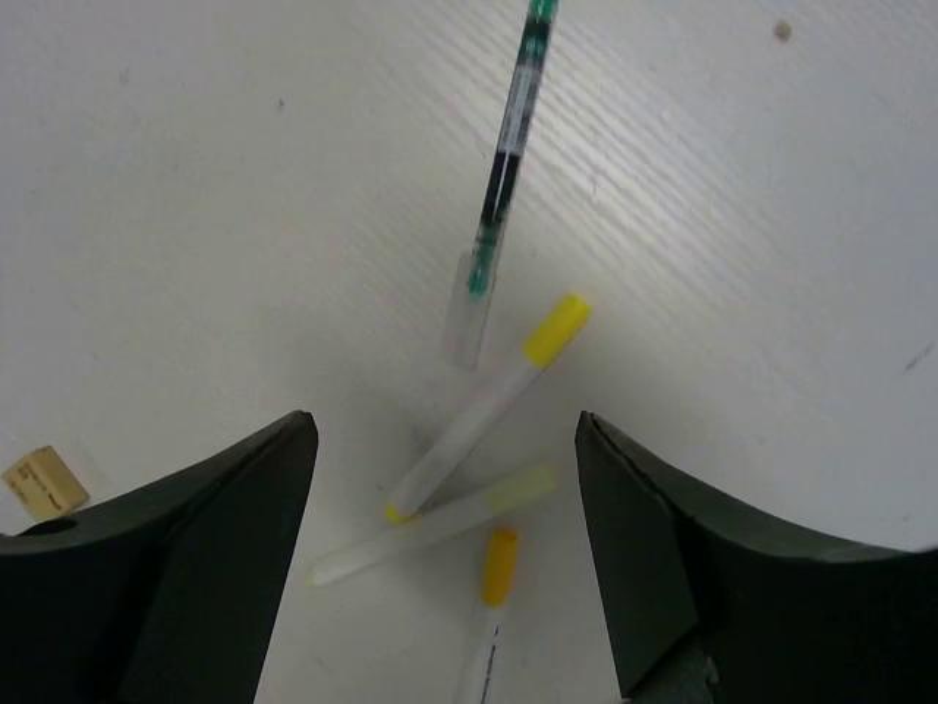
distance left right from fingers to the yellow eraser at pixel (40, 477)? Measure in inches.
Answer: Estimate: 7.7 inches left.
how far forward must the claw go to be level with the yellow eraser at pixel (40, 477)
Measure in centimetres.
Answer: Approximately 4.3 centimetres.
